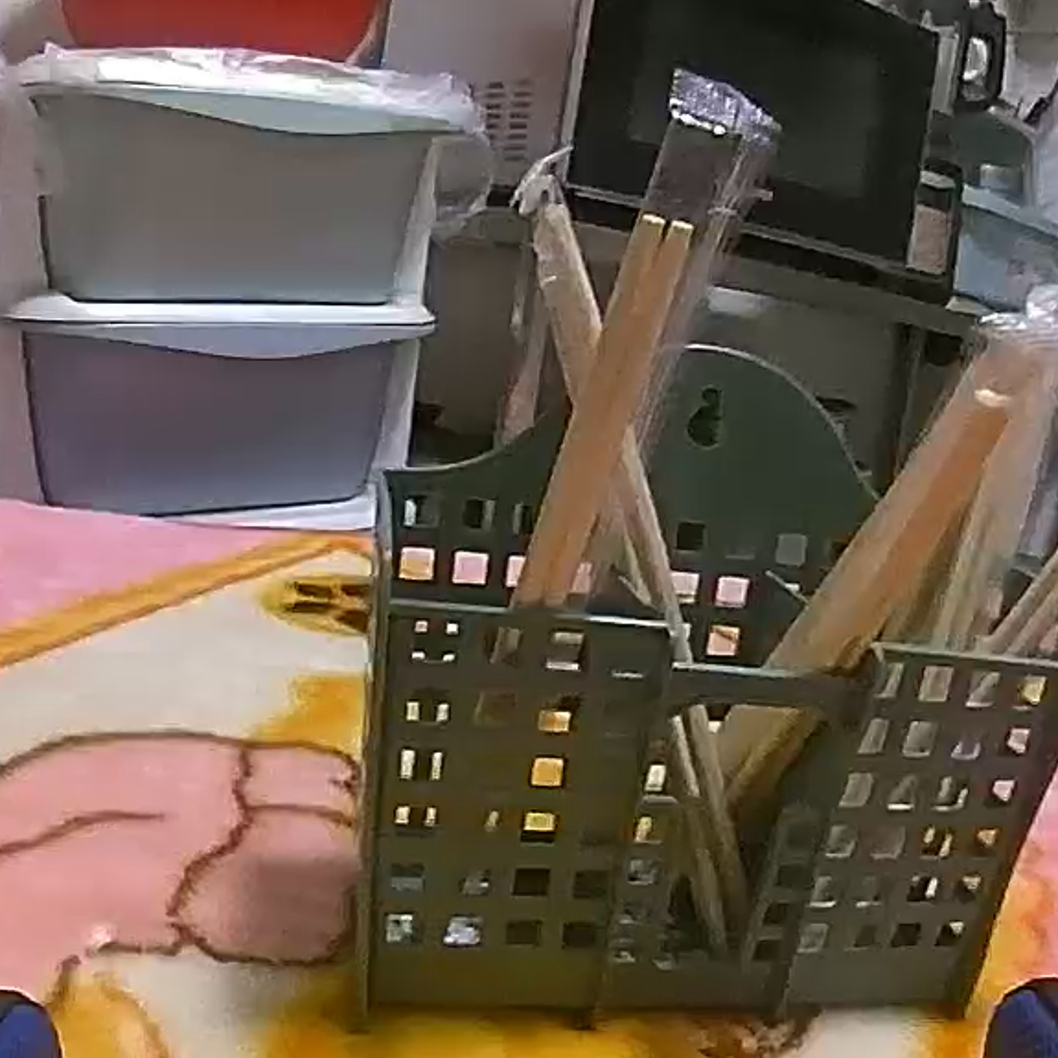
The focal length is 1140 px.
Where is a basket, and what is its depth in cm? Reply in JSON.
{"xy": [523, 819], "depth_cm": 25.5}
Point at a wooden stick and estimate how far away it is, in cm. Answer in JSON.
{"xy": [891, 554], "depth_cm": 22.5}
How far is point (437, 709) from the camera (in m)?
0.24
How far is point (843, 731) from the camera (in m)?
0.25
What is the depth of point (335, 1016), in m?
0.27
